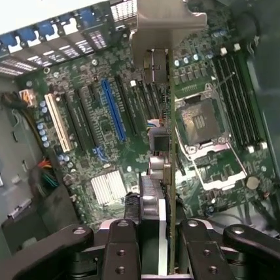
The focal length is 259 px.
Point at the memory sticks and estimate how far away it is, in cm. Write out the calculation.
Location: (235, 103)
Edge pixels: (223, 55), (250, 145)
Apparent size = √((250 − 223)² + (145 − 55)²) = 94 px
True size ≈ 13.8 cm
Depth = focal length × true size / apparent size = 259 × 13.8 / 94 = 38.0 cm
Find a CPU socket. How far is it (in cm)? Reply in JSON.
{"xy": [201, 122], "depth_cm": 38.2}
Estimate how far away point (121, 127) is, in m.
0.38
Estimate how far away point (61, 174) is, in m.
0.38
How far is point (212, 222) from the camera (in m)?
0.39
